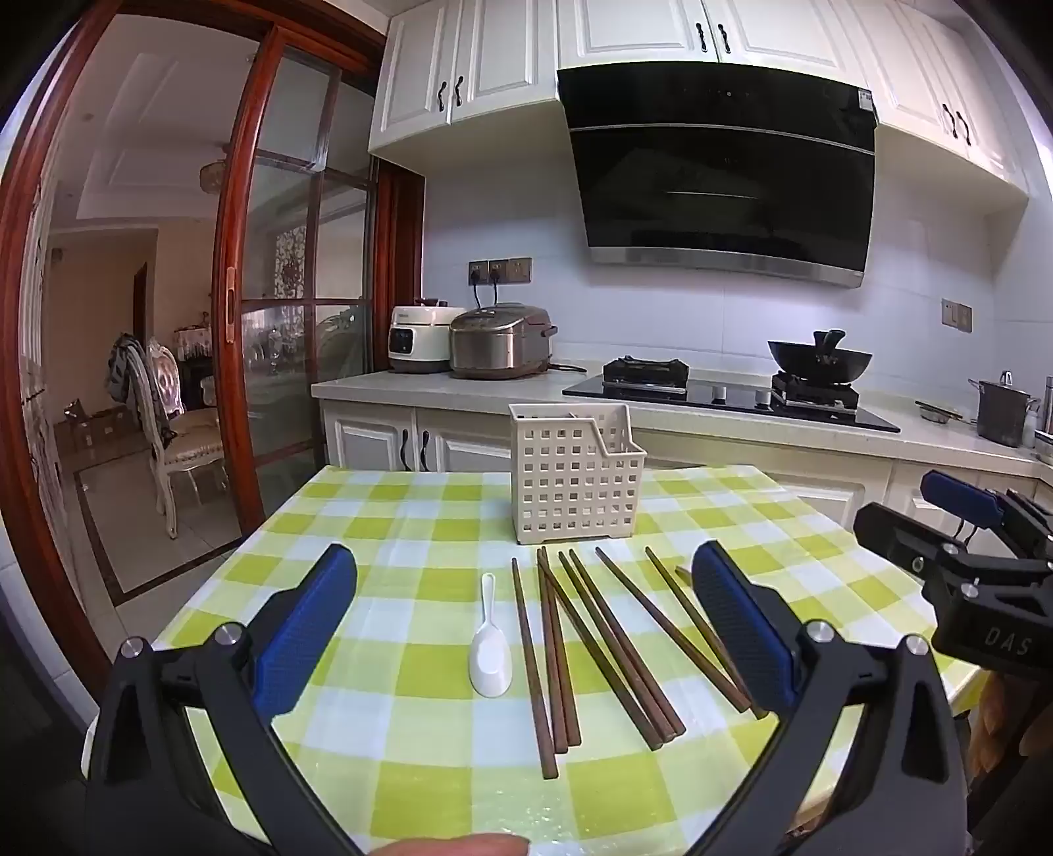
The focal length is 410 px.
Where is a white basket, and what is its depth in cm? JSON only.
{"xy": [576, 455], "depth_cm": 42.7}
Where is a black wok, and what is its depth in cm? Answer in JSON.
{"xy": [821, 363], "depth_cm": 74.5}
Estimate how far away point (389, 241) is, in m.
1.465
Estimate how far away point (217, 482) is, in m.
2.250
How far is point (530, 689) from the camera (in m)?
0.247
